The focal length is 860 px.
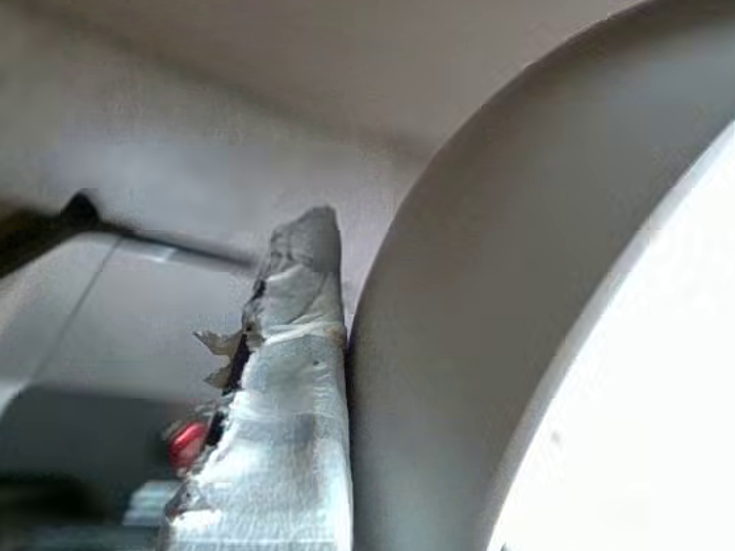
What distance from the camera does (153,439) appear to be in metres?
0.534

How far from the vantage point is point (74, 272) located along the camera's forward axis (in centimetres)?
47.7

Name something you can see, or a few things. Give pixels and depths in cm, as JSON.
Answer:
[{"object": "bowl", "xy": [734, 335], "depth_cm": 13.2}]

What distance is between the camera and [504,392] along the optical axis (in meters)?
0.063

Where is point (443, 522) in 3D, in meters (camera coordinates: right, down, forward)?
(0.005, 0.018, 0.062)

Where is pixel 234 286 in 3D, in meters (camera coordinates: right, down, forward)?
(-0.089, 0.007, 0.562)

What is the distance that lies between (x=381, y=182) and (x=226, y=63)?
360 millimetres

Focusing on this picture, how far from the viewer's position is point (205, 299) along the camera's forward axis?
543 millimetres

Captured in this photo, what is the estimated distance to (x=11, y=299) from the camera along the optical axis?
0.455 metres

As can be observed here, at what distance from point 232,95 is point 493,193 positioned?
2.551ft

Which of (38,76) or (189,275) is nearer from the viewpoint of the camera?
(189,275)

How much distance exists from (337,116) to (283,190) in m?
0.145

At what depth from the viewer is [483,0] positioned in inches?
14.40

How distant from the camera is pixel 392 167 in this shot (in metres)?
0.998

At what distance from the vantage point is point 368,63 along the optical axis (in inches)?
20.80

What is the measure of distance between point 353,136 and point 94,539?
539mm

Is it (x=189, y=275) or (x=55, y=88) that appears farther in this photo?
(x=55, y=88)

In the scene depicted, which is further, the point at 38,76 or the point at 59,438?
the point at 38,76
